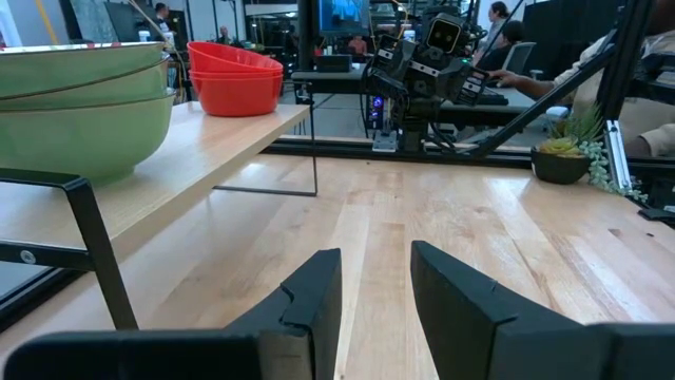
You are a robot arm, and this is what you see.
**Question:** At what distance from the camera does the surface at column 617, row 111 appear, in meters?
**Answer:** Its depth is about 0.637 metres.

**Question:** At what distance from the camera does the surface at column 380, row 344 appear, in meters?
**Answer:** Its depth is about 0.289 metres.

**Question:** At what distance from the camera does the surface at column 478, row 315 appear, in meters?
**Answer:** Its depth is about 0.063 metres.

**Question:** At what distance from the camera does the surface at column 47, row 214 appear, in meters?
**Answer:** Its depth is about 0.185 metres.

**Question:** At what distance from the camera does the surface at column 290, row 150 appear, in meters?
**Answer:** Its depth is about 0.774 metres.

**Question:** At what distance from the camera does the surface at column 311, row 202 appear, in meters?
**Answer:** Its depth is about 0.547 metres.

